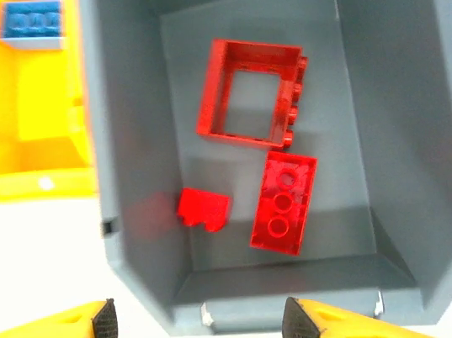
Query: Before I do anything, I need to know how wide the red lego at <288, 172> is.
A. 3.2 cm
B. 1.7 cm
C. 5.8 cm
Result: A. 3.2 cm
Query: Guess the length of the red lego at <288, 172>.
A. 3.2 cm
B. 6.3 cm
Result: B. 6.3 cm
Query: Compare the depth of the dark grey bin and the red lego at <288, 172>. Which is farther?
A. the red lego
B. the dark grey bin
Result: A. the red lego
